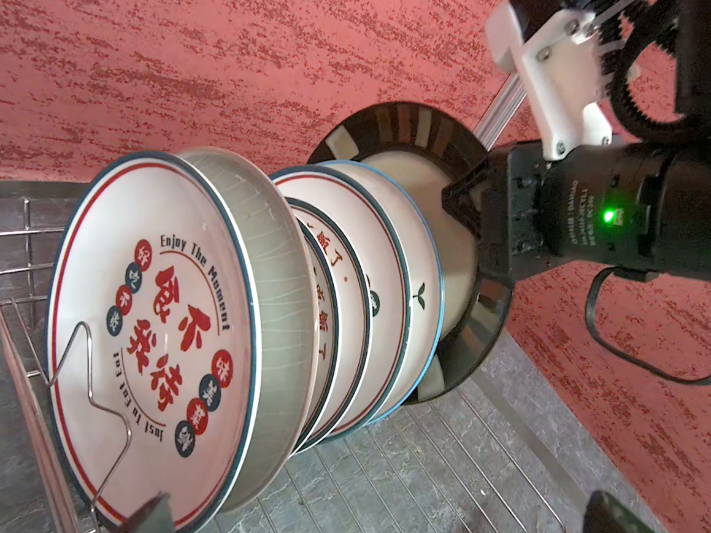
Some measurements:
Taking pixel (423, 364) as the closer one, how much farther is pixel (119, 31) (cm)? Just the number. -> 11.5
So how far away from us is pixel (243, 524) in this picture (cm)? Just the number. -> 30.2
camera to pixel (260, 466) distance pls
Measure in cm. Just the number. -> 19.6
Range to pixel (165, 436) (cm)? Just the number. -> 24.2
